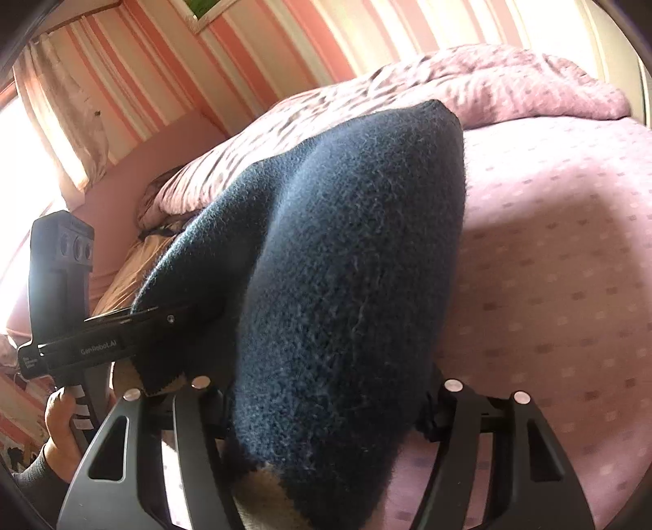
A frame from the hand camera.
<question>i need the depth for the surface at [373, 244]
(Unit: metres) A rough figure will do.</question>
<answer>about 0.08 m</answer>
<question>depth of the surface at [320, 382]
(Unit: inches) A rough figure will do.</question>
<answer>about 3 in</answer>
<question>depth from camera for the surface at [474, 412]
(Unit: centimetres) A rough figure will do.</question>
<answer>about 6 cm</answer>
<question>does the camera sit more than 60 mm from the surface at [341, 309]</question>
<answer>yes</answer>
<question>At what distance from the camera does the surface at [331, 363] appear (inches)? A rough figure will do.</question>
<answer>about 3 in</answer>
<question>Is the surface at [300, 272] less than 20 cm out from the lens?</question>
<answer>yes</answer>
